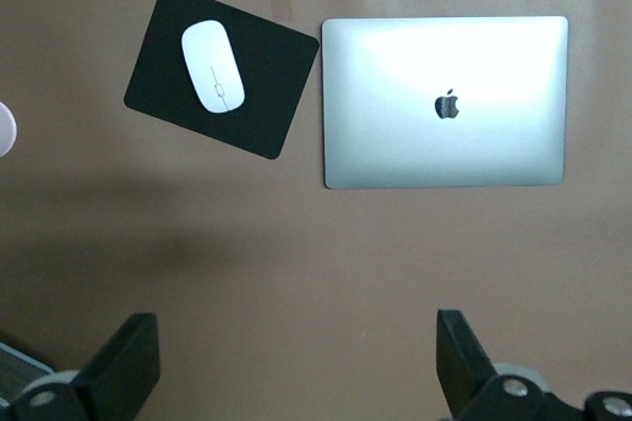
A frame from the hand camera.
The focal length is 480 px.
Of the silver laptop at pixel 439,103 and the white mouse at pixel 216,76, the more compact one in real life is the white mouse.
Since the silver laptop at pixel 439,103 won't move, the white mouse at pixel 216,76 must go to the right in the image to meet it.
